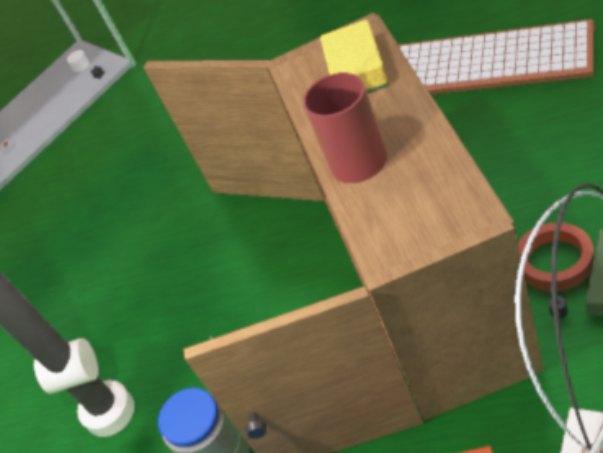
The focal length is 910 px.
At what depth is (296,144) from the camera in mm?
1439

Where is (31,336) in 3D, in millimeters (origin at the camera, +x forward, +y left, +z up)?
(1182, 358, -145)

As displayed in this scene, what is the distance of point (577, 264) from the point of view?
4.200 ft

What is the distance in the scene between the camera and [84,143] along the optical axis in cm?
184.9

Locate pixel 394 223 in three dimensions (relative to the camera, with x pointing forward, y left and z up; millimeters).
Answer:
(1057, -106, 3)

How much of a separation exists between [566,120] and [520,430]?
0.551 m

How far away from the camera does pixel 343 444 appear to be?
1.217 metres

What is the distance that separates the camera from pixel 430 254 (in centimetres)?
101.2

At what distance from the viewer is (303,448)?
3.961 ft

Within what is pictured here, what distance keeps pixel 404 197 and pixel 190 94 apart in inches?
19.29

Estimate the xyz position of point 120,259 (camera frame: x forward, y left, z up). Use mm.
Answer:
(1598, 322, -58)

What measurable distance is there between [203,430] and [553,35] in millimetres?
919

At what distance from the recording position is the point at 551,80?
61.08 inches

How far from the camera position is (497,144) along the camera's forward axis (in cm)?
150.0

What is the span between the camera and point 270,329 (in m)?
1.013
